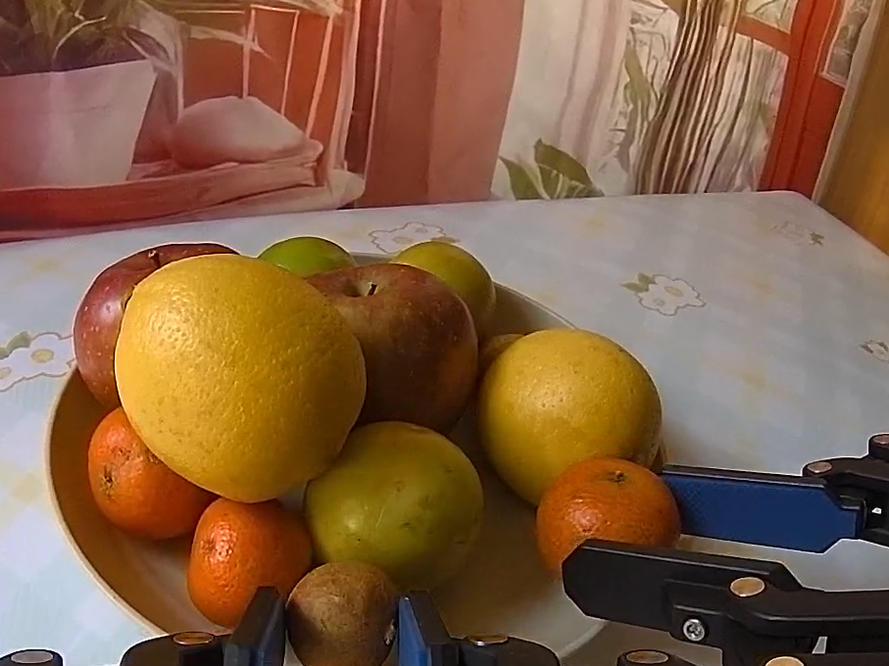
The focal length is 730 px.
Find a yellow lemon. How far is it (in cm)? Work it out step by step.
Location: (239, 373)
Edges: (123, 319), (349, 432)
Size in pixels = sqrt((349 - 123)**2 + (432 - 319)**2) = 253 px
Real size ~ 5.7 cm
Depth = focal length * real size / size in pixels = 730 * 5.7 / 253 = 16.4 cm
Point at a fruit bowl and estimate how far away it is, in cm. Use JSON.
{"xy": [500, 590], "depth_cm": 18.7}
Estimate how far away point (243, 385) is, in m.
0.150
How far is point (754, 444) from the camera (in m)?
0.247
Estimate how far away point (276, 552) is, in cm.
16.2
